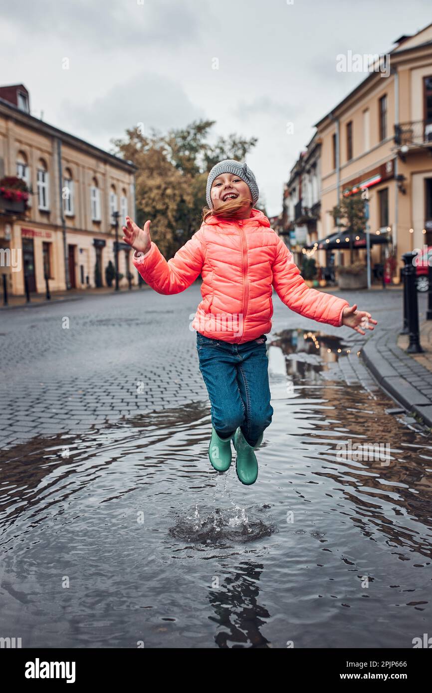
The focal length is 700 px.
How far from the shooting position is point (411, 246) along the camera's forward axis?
27.9 metres

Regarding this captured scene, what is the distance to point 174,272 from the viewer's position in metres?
3.19

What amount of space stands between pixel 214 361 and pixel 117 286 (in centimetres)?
3327

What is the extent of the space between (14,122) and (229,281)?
1211 inches

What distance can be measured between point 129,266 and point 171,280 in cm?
4525

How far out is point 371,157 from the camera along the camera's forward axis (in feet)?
102

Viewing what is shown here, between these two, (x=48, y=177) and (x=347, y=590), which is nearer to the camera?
(x=347, y=590)

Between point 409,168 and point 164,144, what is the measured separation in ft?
86.7

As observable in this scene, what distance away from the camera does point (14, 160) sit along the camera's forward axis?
31031mm

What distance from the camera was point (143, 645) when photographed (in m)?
2.23

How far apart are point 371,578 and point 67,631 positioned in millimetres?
1141

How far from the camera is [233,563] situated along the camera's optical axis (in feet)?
9.14

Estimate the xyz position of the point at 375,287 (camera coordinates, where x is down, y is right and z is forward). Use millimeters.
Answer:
(-2152, 5869, 25578)

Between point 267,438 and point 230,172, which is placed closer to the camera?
point 230,172

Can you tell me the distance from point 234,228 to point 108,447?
217 cm

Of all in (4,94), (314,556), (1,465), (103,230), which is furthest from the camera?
(103,230)

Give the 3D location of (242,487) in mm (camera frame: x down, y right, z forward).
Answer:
(773, 146, 3822)

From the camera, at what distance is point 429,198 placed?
2795 centimetres

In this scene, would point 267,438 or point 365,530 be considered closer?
point 365,530

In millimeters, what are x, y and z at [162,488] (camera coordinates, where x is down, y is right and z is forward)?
(777, -290, 3803)

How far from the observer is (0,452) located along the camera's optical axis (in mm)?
4680

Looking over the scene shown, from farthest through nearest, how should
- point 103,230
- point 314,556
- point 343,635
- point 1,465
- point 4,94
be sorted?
1. point 103,230
2. point 4,94
3. point 1,465
4. point 314,556
5. point 343,635

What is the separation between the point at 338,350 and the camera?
9828mm
